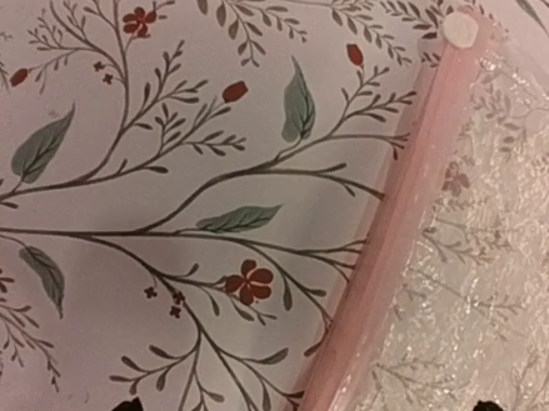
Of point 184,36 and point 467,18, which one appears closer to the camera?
point 184,36

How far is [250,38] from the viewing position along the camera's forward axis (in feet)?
0.51

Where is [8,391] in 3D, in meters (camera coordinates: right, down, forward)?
(-0.102, 0.069, 0.130)

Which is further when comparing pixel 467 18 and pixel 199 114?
pixel 467 18

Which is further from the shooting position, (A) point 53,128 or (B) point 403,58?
(B) point 403,58

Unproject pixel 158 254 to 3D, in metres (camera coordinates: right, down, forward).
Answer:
(-0.040, 0.017, 0.143)

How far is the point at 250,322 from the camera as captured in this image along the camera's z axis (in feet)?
0.48

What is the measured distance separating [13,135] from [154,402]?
4.36 inches

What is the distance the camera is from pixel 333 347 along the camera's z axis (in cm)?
14.9

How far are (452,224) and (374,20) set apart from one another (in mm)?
90

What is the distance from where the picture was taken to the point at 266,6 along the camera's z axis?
157 millimetres

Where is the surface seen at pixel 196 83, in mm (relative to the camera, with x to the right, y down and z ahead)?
(-29, -45, 150)

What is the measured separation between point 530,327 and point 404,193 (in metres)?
0.09

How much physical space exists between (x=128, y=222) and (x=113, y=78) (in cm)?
5.4

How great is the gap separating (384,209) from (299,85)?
0.186 feet

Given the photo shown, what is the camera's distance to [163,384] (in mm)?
139

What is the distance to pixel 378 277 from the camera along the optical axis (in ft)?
0.51

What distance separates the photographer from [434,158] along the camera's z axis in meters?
0.16

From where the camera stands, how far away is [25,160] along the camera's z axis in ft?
0.46

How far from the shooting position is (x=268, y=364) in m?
0.14

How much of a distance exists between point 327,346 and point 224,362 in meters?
0.04
